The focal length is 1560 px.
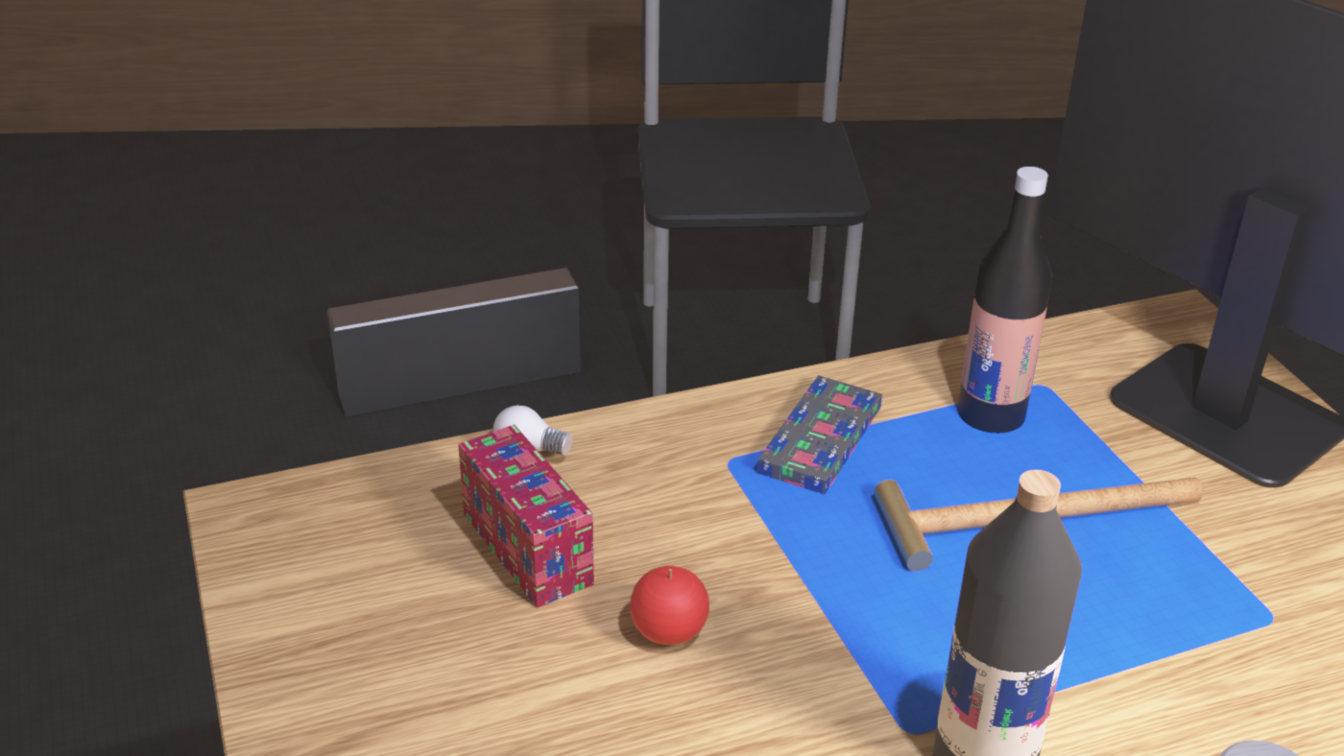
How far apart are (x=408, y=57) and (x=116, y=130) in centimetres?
82.5

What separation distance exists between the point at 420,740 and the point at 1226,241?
0.975 m

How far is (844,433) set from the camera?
1.674 metres

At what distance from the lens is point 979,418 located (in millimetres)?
1707

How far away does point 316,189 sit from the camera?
13.073ft

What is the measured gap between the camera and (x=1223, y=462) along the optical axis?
1668 mm

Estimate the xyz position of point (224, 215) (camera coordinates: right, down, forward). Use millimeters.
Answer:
(-1111, -404, 3872)

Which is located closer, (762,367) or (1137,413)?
(1137,413)

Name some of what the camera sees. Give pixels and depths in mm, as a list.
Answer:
- box (820,435): 1671 mm
- monitor (1218,204): 1644 mm

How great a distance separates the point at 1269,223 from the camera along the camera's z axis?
5.170ft

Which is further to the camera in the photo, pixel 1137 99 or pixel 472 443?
pixel 1137 99

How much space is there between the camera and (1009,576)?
1172 millimetres

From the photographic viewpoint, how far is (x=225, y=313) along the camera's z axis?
352.3cm

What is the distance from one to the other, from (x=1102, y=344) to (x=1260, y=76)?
0.407 m

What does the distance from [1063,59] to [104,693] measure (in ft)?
9.746

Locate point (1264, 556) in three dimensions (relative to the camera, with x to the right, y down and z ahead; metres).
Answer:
(0.591, 0.179, 1.558)

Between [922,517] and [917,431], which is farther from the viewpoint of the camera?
[917,431]

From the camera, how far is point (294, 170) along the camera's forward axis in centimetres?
406.4
